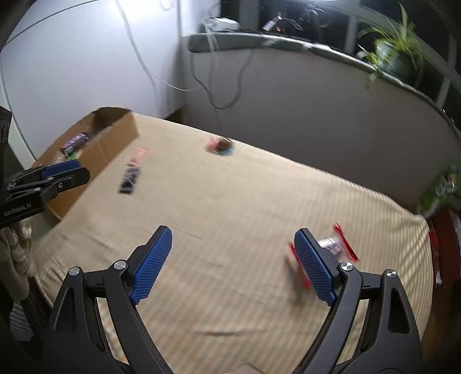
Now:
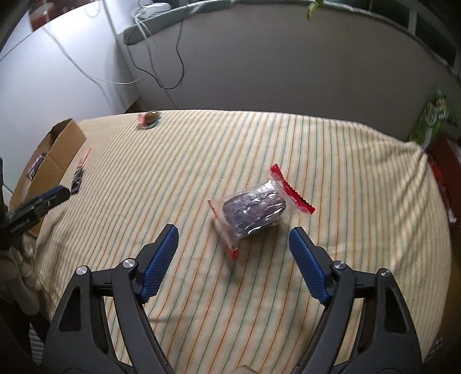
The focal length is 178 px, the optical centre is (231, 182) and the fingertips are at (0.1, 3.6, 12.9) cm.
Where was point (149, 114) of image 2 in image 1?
[223, 140]
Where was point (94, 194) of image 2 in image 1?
[155, 203]
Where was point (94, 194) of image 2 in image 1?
[155, 204]
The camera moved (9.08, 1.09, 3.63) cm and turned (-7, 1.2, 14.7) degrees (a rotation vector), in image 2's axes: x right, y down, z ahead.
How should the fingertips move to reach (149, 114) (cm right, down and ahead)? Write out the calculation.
In image 1: (223, 140)
Lens distortion: too large to triangulate
Estimated depth ≈ 25.3 cm
Right of the camera ≈ -13.5 cm
Down from the camera ≈ -11.1 cm
From the fingertips = (right, down, depth) - fingertips = (-13.5, -11.1, 25.3) - (0.1, 3.6, 12.9) = (-13.6, -14.7, 12.4) cm
Is that point where the fingertips would close? no
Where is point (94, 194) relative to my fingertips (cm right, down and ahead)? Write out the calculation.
In image 1: (155, 203)
Lens distortion: too large to triangulate
Estimated depth ≈ 19.6 cm
Right of the camera ≈ -19.5 cm
Down from the camera ≈ 1.7 cm
From the fingertips = (right, down, depth) - fingertips = (-19.5, 1.7, 19.6) - (0.1, 3.6, 12.9) = (-19.6, -1.9, 6.7) cm
Is that point where the fingertips would close? no
